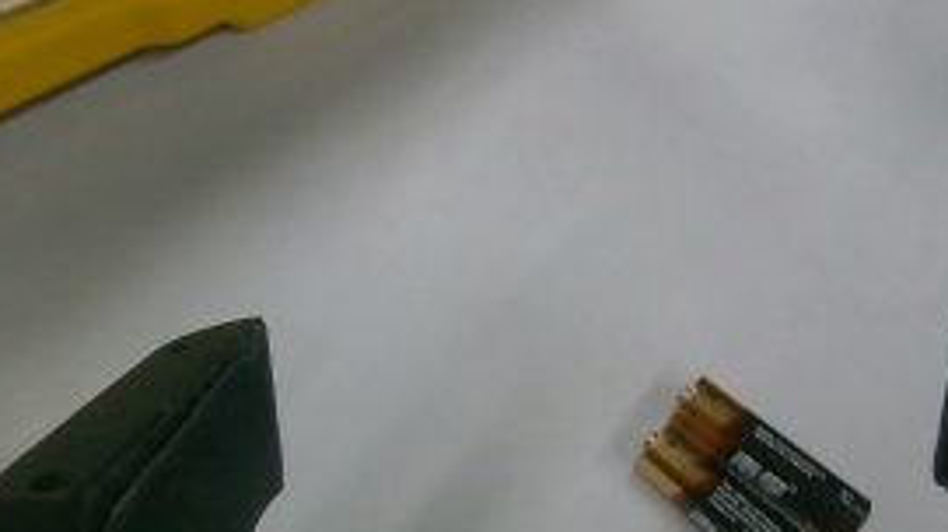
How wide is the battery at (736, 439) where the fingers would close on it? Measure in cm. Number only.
1.4
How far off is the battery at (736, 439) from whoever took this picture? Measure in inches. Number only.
7.1
